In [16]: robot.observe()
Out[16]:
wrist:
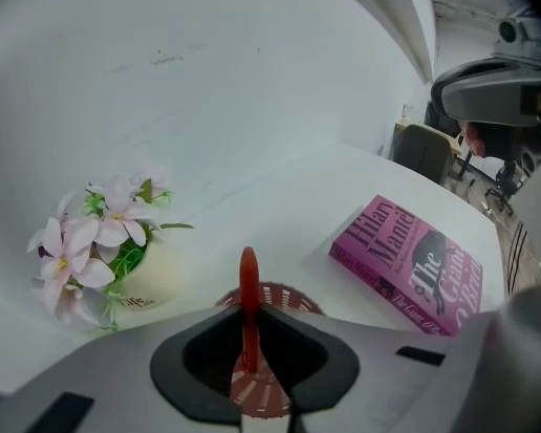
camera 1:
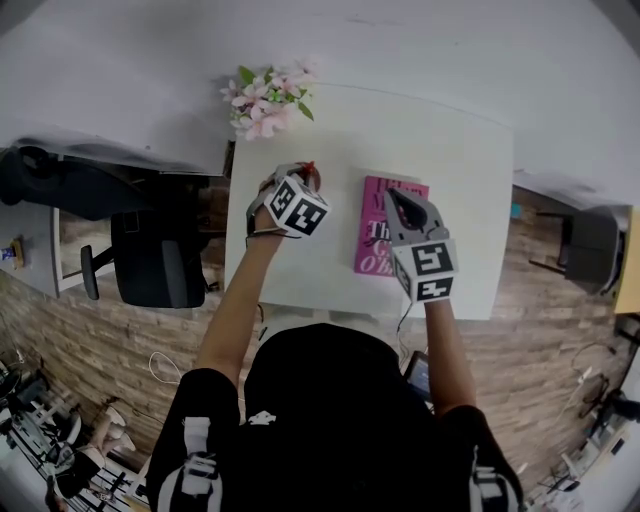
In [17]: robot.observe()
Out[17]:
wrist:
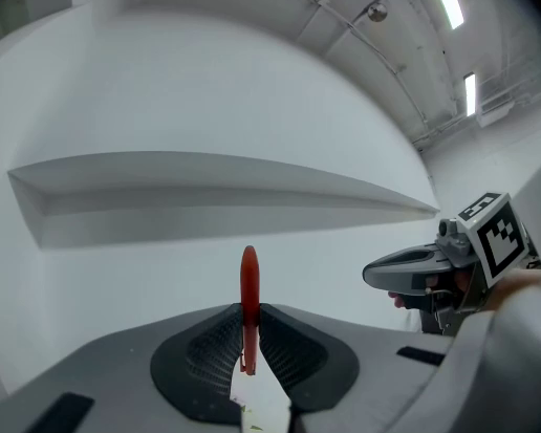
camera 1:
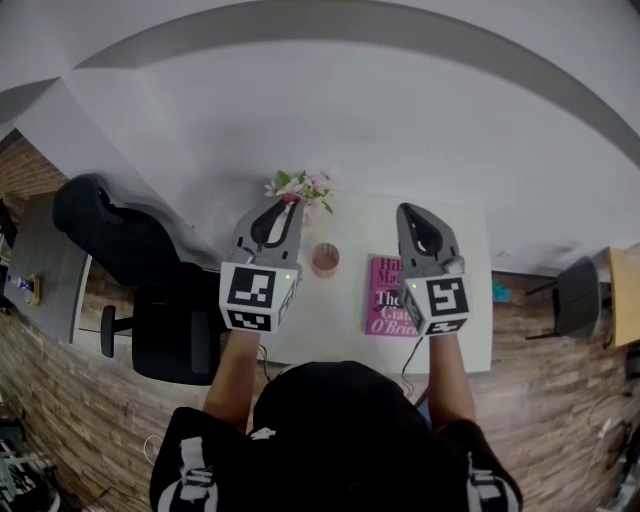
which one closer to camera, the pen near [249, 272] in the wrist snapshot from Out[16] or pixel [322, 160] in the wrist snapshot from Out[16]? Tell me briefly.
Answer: I'd say the pen near [249, 272] in the wrist snapshot from Out[16].
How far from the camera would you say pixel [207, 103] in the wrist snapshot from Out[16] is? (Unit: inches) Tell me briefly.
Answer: 9.3 inches from the camera.
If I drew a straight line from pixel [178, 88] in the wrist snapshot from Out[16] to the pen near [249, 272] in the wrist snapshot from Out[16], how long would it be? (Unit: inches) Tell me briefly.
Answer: Somewhere around 11.5 inches.
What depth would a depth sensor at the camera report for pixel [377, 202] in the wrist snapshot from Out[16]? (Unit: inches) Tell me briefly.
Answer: About 10.1 inches from the camera.
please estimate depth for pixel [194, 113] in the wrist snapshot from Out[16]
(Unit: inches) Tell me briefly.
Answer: About 9.1 inches.
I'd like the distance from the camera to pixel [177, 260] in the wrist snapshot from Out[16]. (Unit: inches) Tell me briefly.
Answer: Around 9.0 inches.
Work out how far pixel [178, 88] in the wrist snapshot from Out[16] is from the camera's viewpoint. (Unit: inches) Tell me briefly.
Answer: 7.5 inches or so.
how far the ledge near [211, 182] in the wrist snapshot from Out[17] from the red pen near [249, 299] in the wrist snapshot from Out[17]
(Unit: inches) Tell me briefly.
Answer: Best guess: 14.6 inches.
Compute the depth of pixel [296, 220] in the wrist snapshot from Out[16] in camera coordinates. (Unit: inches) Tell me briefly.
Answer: About 11.6 inches from the camera.
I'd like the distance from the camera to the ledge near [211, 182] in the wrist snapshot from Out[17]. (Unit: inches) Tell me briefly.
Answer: It's roughly 15.9 inches from the lens.
